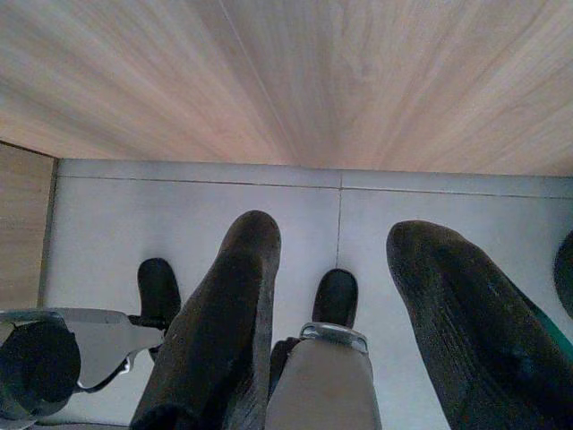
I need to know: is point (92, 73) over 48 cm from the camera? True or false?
false
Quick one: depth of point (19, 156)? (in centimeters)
That's 63.8 cm.
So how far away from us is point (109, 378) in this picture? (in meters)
About 0.437 m from the camera.
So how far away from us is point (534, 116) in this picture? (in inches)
I'd estimate 13.1 in.
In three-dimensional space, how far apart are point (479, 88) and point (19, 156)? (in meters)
Straight line: 0.728 m.
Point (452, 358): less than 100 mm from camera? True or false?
true
